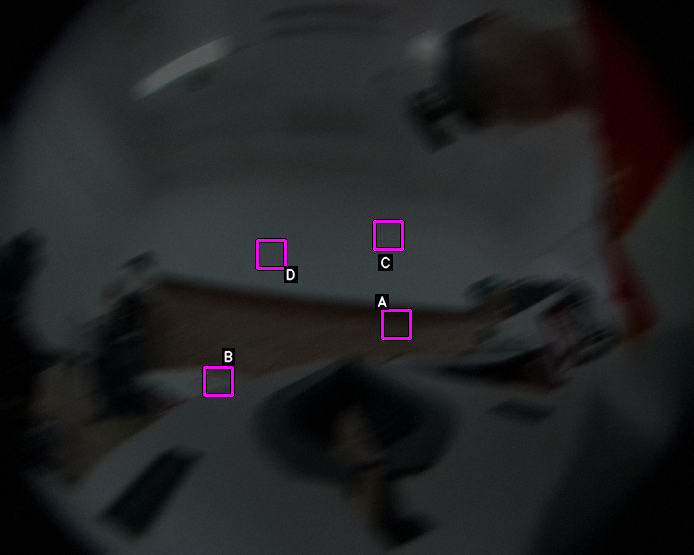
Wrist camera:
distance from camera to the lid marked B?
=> 2.6 feet
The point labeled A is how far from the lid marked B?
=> 4.7 feet
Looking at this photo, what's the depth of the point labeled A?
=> 4.7 feet
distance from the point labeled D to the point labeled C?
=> 3.8 feet
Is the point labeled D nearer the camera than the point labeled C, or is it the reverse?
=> the point labeled D
